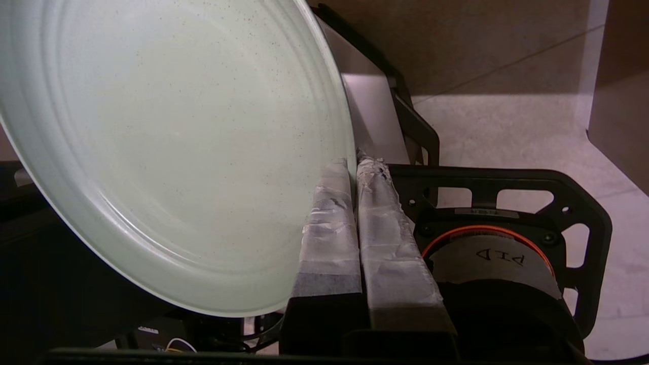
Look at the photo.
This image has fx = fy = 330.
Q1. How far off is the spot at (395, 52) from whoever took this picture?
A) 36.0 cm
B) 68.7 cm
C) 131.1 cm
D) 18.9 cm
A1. B

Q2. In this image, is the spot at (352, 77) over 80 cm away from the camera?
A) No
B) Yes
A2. A

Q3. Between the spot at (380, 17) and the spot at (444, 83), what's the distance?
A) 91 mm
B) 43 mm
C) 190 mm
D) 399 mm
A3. C

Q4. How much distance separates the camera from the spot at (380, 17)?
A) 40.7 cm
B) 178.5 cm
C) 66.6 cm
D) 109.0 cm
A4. C

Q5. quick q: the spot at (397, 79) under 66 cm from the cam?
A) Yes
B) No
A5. A

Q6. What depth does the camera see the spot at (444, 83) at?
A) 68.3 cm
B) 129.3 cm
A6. A

